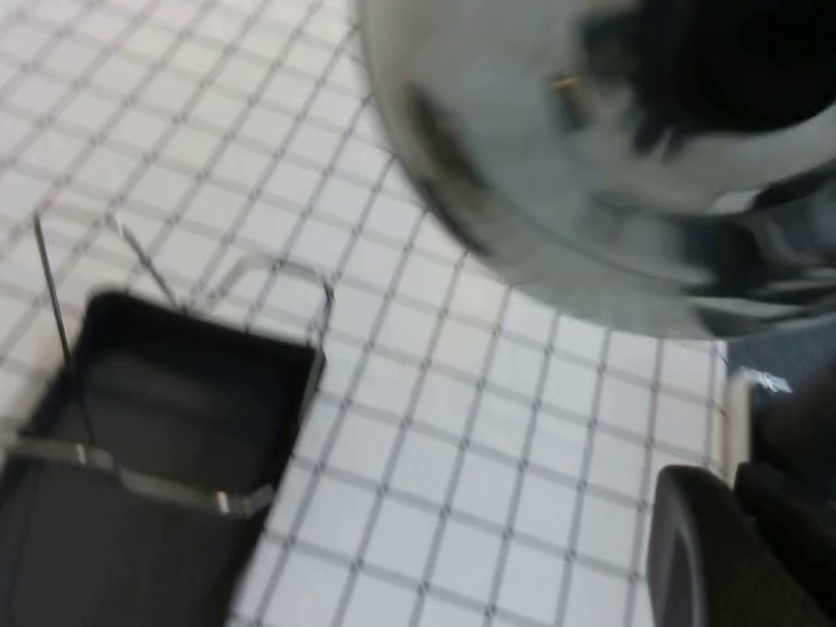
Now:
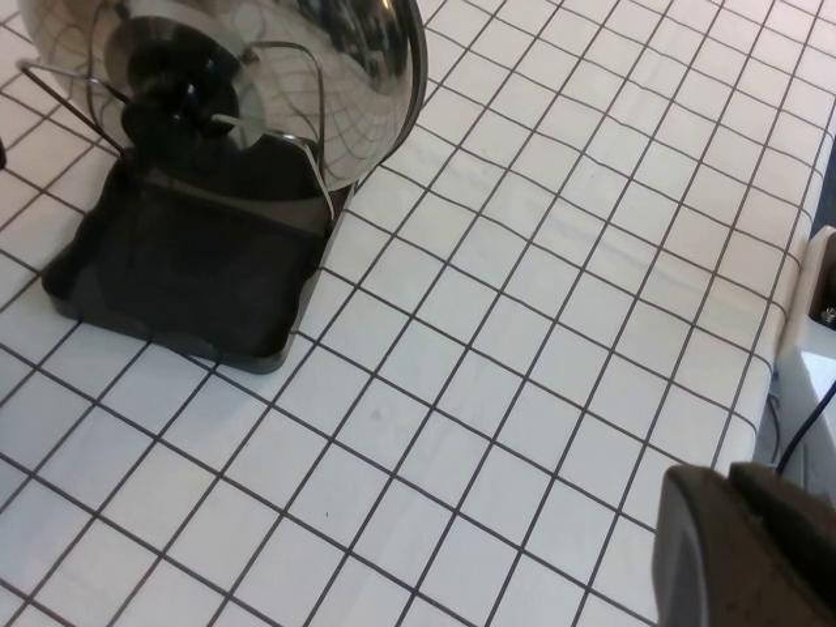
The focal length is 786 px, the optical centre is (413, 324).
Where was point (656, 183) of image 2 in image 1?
[571, 349]
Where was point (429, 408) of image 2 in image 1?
out of view
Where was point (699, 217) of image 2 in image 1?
[620, 380]
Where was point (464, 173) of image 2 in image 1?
[380, 376]
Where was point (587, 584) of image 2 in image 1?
out of view
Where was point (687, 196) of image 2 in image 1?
[604, 358]
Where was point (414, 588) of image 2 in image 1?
out of view
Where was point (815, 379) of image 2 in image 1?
hidden
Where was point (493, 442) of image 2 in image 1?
out of view
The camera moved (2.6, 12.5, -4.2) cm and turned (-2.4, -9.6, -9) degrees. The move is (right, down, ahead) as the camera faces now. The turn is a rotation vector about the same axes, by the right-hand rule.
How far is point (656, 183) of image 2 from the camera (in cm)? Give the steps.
Same point in image 1: (571, 349)
Lens distortion: small
Without the rotation = (571, 349) rotated by (2.4, 9.6, 9) degrees = (710, 353)
Parallax in y = 353 − 183 = 170 px
Pixels from centre = 353 − 324 = 29 px
Depth = (focal length × move down − pixels from centre × move ahead) / parallax = (786 × 12.5 − 29 × (-4.2)) / 170 = (9825 − (-121.8)) / 170 = 9946.8 / 170 = 58.5 cm
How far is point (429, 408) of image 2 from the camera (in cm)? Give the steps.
Same point in image 1: out of view, so can't triangulate
Estimated depth ≈ 46.5 cm
